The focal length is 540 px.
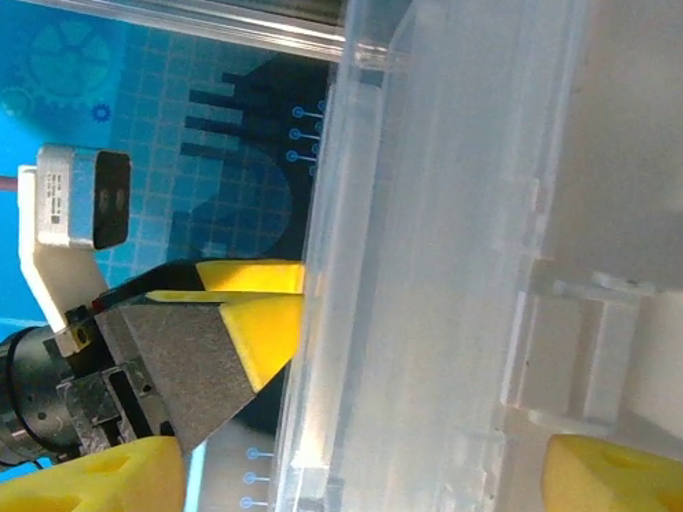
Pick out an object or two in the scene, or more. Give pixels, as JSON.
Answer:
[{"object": "case", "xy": [462, 203]}]

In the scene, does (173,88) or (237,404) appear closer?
(237,404)

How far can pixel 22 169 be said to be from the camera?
0.218 m

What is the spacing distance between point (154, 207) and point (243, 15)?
33.1 cm

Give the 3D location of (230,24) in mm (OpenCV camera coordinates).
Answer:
(-175, -365, 851)

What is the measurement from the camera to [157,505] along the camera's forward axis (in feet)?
0.269

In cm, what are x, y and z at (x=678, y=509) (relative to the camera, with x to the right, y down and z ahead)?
(4.4, 3.3, 6.8)

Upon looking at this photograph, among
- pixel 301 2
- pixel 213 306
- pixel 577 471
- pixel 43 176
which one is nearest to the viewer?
pixel 577 471

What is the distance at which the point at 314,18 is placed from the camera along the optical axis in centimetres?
85.0

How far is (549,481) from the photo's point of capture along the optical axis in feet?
0.292

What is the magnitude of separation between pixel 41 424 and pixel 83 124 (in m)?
0.713

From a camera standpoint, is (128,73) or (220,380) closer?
(220,380)

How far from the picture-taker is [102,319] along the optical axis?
7.80 inches

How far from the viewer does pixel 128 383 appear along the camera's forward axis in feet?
0.661

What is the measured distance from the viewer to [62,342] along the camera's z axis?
205mm

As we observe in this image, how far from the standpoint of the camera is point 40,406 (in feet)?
0.729

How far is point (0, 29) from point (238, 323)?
34.04 inches

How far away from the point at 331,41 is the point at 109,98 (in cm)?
35.9
